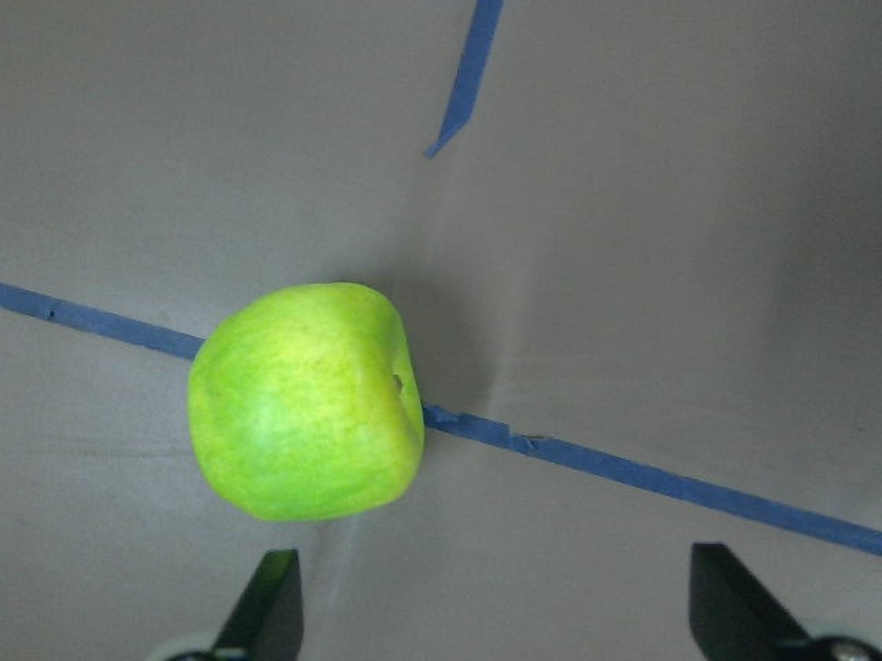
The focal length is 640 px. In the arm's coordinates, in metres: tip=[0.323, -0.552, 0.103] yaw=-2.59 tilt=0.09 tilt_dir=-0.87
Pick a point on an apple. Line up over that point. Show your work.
Apple: at (305, 409)
Going straight down, the gripper lands at: (477, 467)
Error right in the picture ≈ -0.051 m
Error up in the picture ≈ 0.036 m
Picture right, in the arm's axes = (cos(yaw), sin(yaw)) = (cos(-2.59), sin(-2.59)) = (-0.852, -0.524)
Picture up, in the arm's axes = (-sin(yaw), cos(yaw)) = (0.524, -0.852)
Move = error right × picture right + error up × picture up = -0.051 × (-0.852, -0.524) + 0.036 × (0.524, -0.852) = (0.062, -0.004) m
New position = tip + move = (0.323, -0.552) + (0.062, -0.004) = (0.385, -0.556) m
Distance to move = √(0.062² + (-0.004)²) = 0.062 m
Already lined up (within 0.02 m)? 0.062 ≥ 0.02, so no
